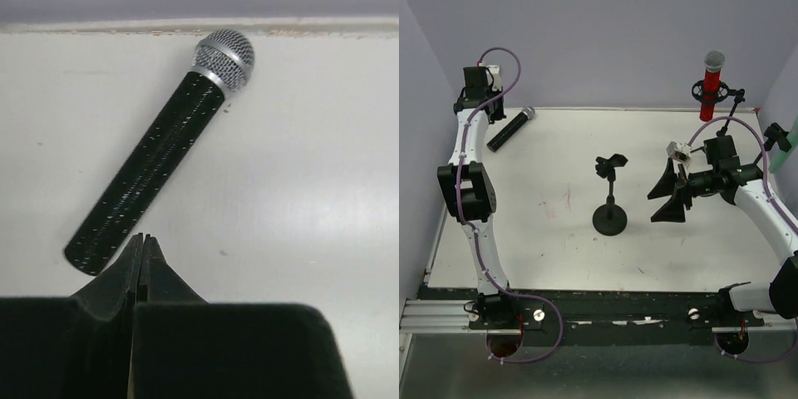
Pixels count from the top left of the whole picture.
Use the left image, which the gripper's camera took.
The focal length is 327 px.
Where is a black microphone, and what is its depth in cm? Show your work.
Pixel: (160, 154)
Edge pixels: (86, 273), (241, 34)
Span in pixels = sqrt((241 - 86)^2 + (273 - 34)^2) = 285 px
Physical span ≈ 22.3 cm
Depth = focal length * physical span / span in pixels = 327 * 22.3 / 285 = 25.6 cm
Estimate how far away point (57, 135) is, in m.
0.30
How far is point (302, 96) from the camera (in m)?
0.29
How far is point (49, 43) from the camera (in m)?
0.30
